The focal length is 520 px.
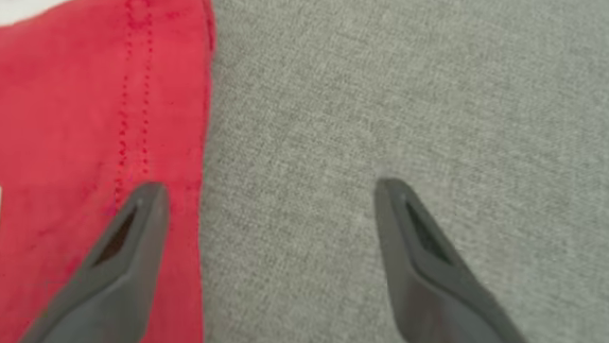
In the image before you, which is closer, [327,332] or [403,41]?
[327,332]

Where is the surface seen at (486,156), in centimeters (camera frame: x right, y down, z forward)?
(5.0, -0.4, 15.2)

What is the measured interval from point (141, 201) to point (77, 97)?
0.119 feet

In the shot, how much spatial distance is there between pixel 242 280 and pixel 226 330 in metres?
0.012

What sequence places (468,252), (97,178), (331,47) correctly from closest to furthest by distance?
(97,178)
(468,252)
(331,47)

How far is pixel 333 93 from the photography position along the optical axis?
6.01 inches

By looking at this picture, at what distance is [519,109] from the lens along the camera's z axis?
6.46 inches

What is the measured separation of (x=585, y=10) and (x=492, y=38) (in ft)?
0.160

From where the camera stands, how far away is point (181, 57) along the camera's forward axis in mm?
124

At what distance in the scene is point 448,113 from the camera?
6.21 inches

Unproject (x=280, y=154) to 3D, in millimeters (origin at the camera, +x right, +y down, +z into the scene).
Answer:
(-6, -4, 139)

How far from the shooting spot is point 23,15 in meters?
0.128

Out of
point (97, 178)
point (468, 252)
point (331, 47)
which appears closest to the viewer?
point (97, 178)

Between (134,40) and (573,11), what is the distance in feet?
0.528

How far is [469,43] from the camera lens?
177 mm

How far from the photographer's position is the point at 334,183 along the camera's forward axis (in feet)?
0.451

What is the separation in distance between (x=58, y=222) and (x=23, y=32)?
0.174ft

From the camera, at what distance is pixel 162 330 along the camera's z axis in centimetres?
10.5

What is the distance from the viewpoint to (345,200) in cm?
13.6

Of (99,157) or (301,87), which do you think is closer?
(99,157)

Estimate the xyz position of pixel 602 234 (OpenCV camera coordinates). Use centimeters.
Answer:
(7.8, 1.6, 14.6)

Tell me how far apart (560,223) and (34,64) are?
139 millimetres

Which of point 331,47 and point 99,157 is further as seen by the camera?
point 331,47
